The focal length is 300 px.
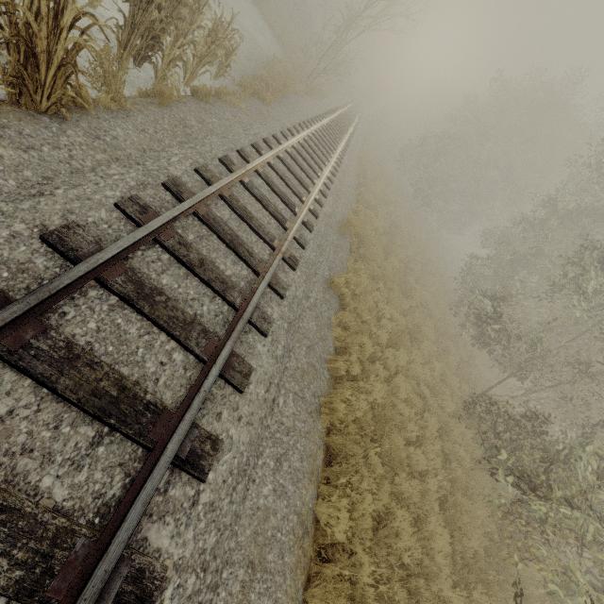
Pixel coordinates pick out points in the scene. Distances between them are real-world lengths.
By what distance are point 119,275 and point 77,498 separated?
6.40 ft

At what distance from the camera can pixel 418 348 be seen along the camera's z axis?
36.9ft

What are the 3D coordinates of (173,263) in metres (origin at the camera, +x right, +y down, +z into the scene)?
(-1.62, -0.48, 3.80)

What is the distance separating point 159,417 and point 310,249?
513cm

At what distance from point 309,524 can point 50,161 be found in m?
5.22

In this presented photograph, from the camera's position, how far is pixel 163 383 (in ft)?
9.65

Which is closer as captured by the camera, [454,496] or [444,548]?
[444,548]

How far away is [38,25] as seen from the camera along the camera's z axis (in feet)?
11.1

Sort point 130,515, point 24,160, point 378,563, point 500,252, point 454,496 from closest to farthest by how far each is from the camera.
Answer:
point 130,515 < point 24,160 < point 378,563 < point 454,496 < point 500,252

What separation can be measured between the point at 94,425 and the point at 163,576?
47.4 inches

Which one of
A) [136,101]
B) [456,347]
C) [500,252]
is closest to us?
[136,101]

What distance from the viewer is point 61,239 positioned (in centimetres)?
286

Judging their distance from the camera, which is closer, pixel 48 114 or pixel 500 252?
pixel 48 114

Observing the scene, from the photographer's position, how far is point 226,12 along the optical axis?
16.8 metres

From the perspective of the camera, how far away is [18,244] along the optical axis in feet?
8.59

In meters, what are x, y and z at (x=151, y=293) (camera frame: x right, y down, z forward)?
(-1.63, -0.10, 3.28)

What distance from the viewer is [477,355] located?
16719 mm

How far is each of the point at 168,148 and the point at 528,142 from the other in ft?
99.7

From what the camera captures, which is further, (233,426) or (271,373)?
(271,373)

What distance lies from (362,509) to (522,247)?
58.0ft

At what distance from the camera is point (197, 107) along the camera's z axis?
6.94m
